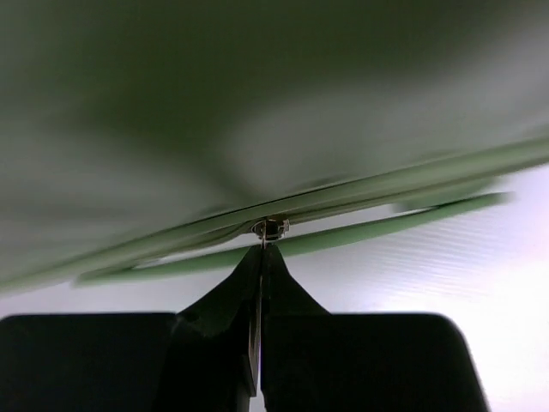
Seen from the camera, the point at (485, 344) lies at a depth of 9.1 inches.
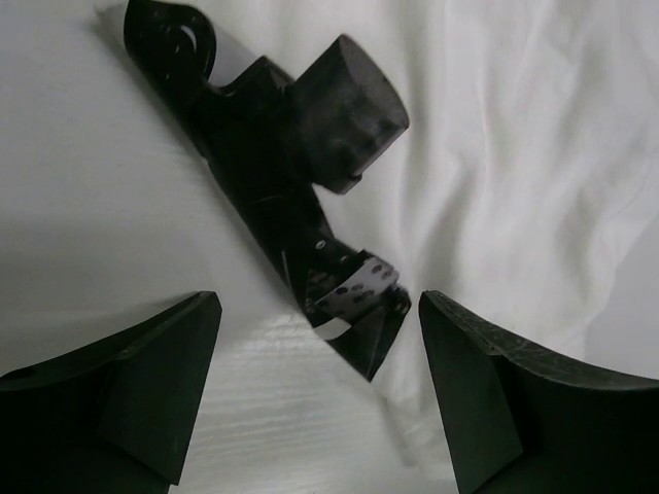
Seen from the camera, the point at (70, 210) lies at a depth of 5.0 inches.
